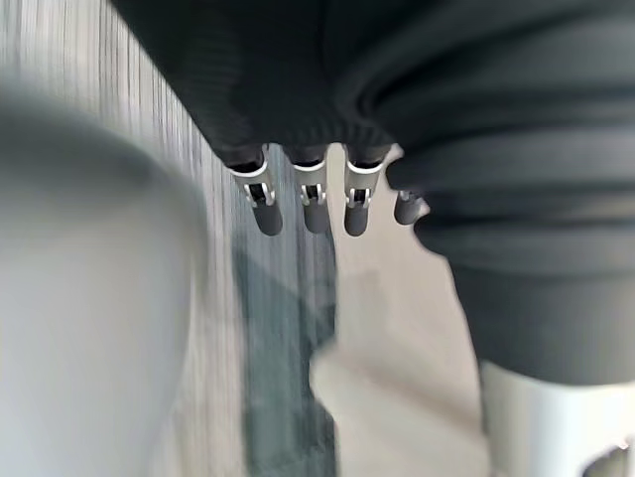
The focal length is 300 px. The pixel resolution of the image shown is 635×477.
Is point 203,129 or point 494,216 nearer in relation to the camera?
point 494,216

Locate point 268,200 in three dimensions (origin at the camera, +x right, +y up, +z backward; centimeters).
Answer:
(-2.9, 2.4, -15.1)

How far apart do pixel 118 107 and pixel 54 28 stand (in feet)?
0.428

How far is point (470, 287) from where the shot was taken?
2.63 inches

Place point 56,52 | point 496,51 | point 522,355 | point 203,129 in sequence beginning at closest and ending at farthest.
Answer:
point 496,51 < point 522,355 < point 203,129 < point 56,52

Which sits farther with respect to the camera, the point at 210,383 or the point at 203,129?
the point at 210,383

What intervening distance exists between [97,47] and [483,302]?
614mm

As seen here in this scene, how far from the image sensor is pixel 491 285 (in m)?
0.060

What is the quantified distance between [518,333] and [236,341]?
537 mm

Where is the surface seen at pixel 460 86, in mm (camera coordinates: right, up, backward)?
(21, 25, -47)

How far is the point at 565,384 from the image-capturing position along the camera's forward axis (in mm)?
62

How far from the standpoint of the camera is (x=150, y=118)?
1.545ft

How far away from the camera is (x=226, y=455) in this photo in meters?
0.521

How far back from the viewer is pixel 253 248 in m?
0.552

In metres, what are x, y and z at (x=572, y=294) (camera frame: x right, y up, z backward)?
(0.042, -0.008, -0.051)

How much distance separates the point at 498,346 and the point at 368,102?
0.061 metres

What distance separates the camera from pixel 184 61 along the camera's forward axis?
6.5cm

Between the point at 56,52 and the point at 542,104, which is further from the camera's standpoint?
the point at 56,52

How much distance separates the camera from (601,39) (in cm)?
3.8

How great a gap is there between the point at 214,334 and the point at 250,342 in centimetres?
6.7

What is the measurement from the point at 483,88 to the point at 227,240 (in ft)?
1.723

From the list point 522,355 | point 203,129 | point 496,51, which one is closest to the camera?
point 496,51

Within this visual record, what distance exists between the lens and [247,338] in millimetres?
547
